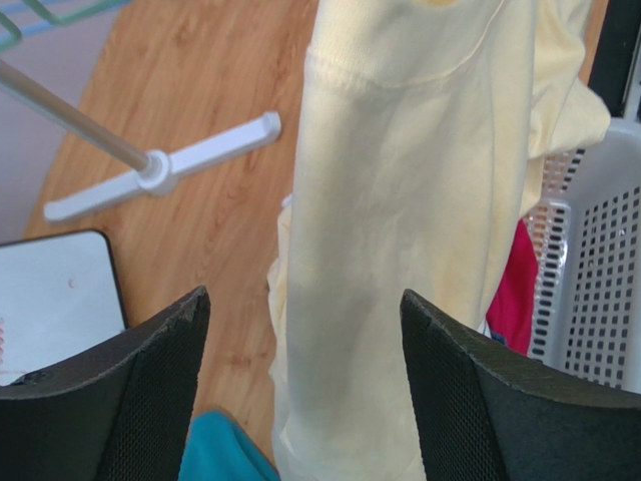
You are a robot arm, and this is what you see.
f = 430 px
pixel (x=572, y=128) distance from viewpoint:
32.6 centimetres
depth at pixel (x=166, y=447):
10.3 centimetres
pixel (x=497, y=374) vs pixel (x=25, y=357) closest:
pixel (x=497, y=374)
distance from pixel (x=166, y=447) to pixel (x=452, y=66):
15.5 centimetres
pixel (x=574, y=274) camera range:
41.4 centimetres
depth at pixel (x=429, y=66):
15.3 centimetres
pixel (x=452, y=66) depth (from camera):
16.1 centimetres
